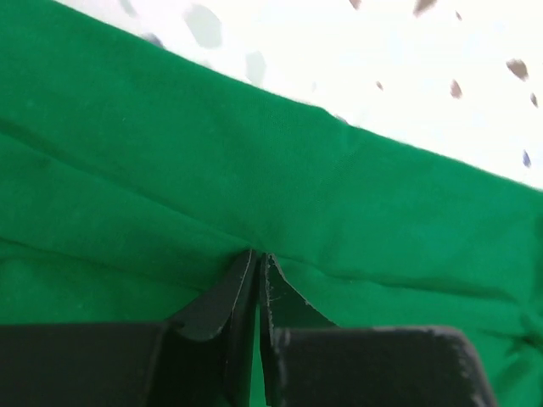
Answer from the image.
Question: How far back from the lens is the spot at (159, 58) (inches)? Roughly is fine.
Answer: Approximately 5 in.

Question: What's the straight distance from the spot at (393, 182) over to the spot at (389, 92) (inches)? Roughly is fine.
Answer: Approximately 2 in.

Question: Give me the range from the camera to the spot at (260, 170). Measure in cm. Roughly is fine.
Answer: Approximately 15 cm.

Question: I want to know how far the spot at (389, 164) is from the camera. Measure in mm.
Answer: Approximately 177 mm.

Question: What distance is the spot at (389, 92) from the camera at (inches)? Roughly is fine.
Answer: Approximately 7 in.

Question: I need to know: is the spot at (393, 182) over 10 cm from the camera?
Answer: Yep.

